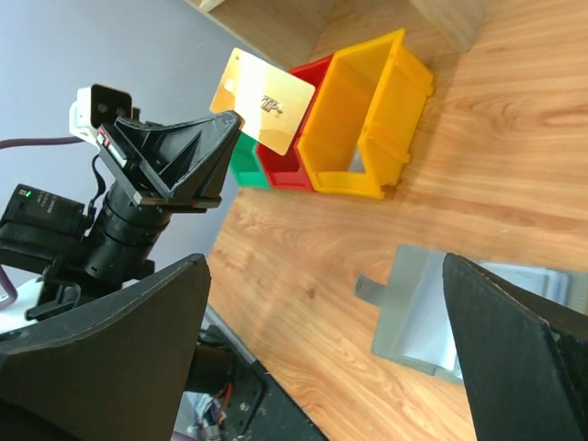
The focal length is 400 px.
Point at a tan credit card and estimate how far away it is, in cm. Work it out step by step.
Location: (262, 92)
Edge pixels: (244, 132), (276, 68)
Size in pixels = √((276 − 244)² + (132 − 68)²) = 72 px
Physical size ≈ 5.3 cm
Depth = focal length × physical size ÷ size in pixels = 400 × 5.3 ÷ 72 = 29.4 cm
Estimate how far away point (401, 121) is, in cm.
44.3
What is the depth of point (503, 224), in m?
0.34
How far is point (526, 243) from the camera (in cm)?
31.9
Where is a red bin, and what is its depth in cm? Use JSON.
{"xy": [281, 164], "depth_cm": 61.6}
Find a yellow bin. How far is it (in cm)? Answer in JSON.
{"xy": [346, 129], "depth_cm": 52.7}
